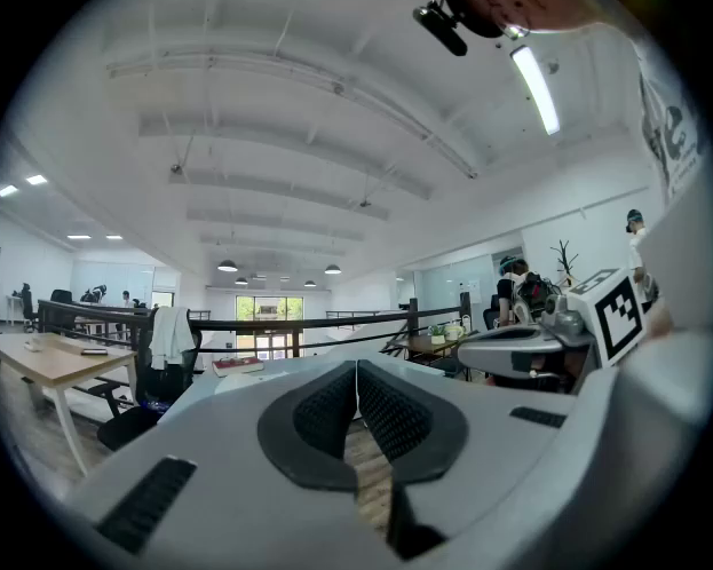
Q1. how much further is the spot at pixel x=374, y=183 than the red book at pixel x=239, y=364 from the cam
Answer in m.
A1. Around 2.72 m, I think.

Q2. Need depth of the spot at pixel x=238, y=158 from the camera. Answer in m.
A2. Depth: 2.38 m.

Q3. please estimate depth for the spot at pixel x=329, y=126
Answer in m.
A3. It's 2.03 m away.

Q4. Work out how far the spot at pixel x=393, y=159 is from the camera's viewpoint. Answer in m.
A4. Estimated at 2.73 m.

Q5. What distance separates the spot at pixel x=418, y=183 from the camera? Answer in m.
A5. Maybe 3.39 m.

